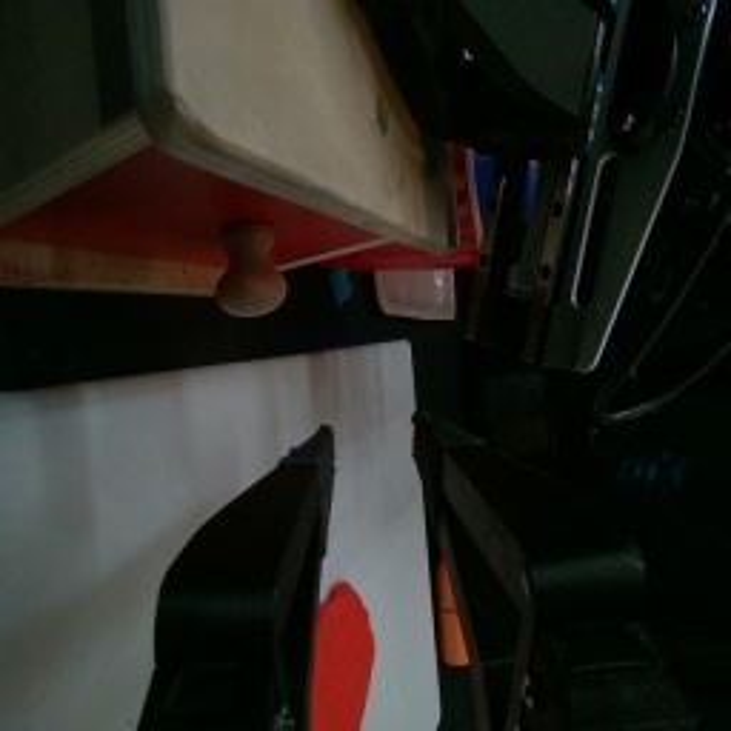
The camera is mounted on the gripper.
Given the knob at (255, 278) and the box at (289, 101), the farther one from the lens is the knob.
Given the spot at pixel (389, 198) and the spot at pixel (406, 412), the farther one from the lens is the spot at pixel (406, 412).
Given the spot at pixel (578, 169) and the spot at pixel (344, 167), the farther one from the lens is the spot at pixel (578, 169).
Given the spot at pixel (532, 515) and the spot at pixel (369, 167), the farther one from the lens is the spot at pixel (369, 167).
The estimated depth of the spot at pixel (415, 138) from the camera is 14.7 cm.
